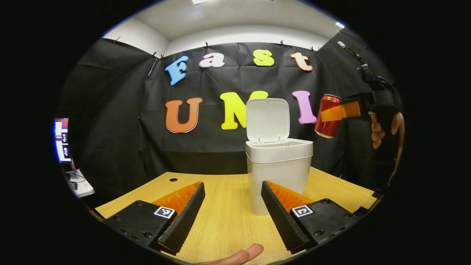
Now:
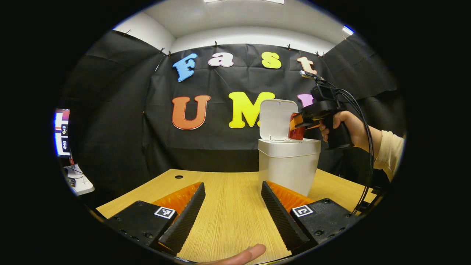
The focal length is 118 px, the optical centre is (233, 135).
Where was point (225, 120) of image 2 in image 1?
[217, 122]
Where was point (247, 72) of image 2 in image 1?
[239, 71]
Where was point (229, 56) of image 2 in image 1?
[219, 56]
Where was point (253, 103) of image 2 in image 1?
[245, 103]
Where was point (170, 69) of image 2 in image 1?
[163, 72]
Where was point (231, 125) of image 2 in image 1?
[223, 127]
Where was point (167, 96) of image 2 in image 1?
[160, 100]
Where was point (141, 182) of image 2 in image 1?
[140, 185]
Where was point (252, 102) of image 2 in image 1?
[244, 102]
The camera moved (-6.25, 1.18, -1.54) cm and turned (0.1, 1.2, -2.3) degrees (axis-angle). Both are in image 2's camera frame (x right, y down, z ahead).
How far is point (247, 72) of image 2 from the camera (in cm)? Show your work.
Same point in image 1: (239, 71)
Lens distortion: too large to triangulate
Depth ≈ 81.5 cm
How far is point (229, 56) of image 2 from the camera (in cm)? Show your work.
Same point in image 1: (219, 56)
Lens distortion: too large to triangulate
Depth ≈ 81.9 cm
